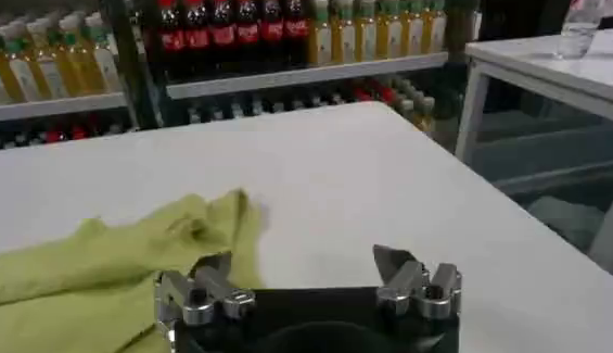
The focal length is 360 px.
Q: Which is farther away in this picture, the point at x=285, y=286 or the point at x=24, y=32?
A: the point at x=24, y=32
Q: For the log: distance between the point at x=285, y=286 and the point at x=520, y=10 (inches)?
A: 91.0 inches
Q: Is the point at x=410, y=33 in excess of 20 inches from the lens?
A: yes
